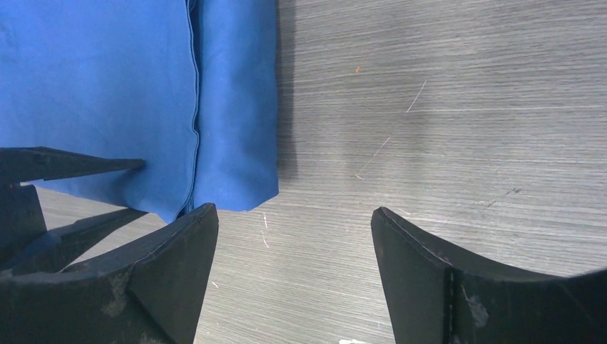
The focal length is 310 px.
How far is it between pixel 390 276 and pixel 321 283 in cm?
20.1

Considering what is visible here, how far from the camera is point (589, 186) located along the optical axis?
8.32 inches

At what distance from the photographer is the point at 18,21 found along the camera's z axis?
32.6cm

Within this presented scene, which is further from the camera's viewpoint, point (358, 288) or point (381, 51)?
point (358, 288)

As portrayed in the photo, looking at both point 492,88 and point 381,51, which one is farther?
point 381,51

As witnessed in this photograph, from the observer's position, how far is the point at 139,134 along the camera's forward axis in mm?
281

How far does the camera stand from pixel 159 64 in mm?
262

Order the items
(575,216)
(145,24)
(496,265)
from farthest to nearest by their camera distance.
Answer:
(145,24), (575,216), (496,265)

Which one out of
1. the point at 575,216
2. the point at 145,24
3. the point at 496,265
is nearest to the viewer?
the point at 496,265

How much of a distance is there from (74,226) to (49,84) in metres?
0.181

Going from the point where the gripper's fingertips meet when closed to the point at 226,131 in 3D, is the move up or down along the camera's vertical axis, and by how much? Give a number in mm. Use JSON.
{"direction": "up", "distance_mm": 52}

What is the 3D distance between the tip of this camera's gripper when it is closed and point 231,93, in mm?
124

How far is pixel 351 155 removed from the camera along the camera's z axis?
0.903 ft

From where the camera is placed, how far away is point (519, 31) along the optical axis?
0.699 ft

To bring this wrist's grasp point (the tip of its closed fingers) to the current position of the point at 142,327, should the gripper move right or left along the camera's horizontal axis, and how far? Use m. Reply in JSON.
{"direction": "left", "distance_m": 0.037}

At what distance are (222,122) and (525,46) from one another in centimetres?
22.2

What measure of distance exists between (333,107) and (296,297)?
195 millimetres

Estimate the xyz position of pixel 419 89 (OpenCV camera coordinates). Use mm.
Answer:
(95, -69, 245)

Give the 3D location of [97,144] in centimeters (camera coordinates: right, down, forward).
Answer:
(-19.9, -3.1, 30.2)

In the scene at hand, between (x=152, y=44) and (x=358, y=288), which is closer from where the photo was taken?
(x=152, y=44)

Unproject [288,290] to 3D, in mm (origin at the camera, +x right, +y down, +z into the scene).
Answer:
(-12, 120, 325)

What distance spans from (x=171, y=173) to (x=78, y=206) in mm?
295

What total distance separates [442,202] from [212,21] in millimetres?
226

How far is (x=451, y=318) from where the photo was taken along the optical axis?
0.239 feet

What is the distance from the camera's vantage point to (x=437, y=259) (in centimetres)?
8.2

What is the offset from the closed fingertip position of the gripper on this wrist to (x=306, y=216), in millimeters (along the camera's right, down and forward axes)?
(10, 21, 153)

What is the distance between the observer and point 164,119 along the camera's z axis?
266 millimetres
